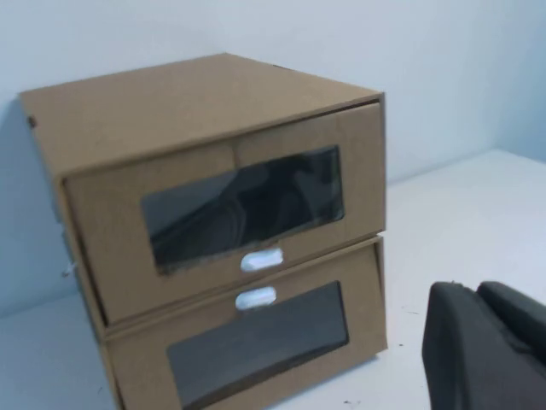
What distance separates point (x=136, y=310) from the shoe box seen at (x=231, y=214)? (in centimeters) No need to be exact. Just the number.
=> 11
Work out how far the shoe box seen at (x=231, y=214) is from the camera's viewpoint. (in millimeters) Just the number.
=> 419
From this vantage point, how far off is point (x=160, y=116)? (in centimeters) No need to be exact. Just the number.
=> 44
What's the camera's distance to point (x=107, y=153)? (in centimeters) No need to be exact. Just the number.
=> 37
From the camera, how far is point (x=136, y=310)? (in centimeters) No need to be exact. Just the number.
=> 41
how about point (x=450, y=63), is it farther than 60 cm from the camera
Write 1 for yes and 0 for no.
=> 1
